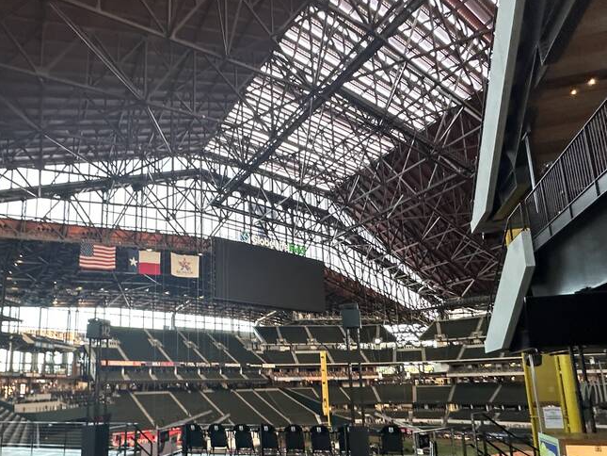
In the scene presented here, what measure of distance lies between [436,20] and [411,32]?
1.89 metres

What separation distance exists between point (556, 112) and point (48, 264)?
33064mm

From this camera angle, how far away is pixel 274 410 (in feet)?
117

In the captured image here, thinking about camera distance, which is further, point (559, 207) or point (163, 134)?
point (163, 134)

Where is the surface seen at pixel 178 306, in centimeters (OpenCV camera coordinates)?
(-1255, 783, 4226)

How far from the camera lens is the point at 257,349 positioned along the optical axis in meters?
43.5

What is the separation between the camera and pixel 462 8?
1857 centimetres

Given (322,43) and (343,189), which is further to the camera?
(343,189)

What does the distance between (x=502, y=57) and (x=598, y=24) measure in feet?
4.59

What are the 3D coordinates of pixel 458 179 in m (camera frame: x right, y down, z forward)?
(8.04, -2.31, 26.93)

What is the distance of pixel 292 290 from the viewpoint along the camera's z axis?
91.2 feet

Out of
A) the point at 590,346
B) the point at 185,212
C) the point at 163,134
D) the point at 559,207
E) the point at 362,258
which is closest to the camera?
the point at 590,346

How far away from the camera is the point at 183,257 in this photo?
26686 millimetres

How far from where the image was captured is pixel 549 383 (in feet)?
35.1

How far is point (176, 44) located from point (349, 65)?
7.07 meters

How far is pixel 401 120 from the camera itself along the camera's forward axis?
24852 mm

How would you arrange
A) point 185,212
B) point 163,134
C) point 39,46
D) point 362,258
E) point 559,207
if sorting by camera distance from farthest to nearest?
point 362,258 → point 185,212 → point 163,134 → point 39,46 → point 559,207

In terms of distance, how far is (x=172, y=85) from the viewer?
20439mm

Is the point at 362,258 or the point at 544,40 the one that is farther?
the point at 362,258

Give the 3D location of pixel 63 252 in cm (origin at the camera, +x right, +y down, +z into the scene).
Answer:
(-1757, 180, 3039)

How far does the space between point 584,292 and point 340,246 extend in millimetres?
31789

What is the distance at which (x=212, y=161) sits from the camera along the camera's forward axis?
101 feet

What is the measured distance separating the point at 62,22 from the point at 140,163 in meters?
12.5
